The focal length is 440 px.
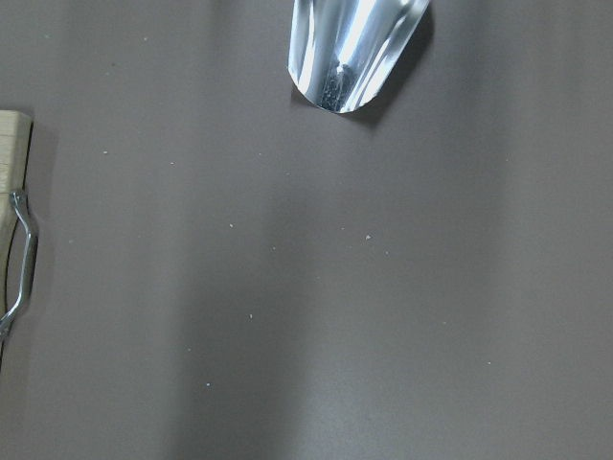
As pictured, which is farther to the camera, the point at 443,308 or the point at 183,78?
the point at 183,78

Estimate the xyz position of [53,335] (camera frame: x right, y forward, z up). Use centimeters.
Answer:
(-20.0, 34.7, -8.4)

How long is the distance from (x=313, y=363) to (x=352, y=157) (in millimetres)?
155

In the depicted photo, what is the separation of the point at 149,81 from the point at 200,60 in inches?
1.74

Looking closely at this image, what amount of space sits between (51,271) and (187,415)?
0.512 ft

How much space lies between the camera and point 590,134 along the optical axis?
1.030 ft

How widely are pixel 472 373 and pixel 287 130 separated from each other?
0.22 m

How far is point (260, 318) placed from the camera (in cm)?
33.1

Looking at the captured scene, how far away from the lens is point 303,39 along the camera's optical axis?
1.058 ft

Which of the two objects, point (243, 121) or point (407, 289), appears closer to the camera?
point (407, 289)

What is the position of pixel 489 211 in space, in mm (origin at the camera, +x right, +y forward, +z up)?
(131, 318, 12)

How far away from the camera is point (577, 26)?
1.049ft

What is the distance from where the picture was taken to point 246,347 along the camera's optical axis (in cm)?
33.1

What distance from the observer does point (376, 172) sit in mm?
329

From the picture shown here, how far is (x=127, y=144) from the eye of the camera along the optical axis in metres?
0.35

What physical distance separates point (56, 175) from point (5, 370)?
0.524 feet

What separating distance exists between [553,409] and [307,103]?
0.28 m

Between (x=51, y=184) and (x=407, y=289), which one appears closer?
(x=407, y=289)

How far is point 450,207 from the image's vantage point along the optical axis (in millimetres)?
321

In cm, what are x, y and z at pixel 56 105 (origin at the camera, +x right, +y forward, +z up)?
(-20.5, 35.9, 10.0)

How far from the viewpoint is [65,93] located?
0.36m
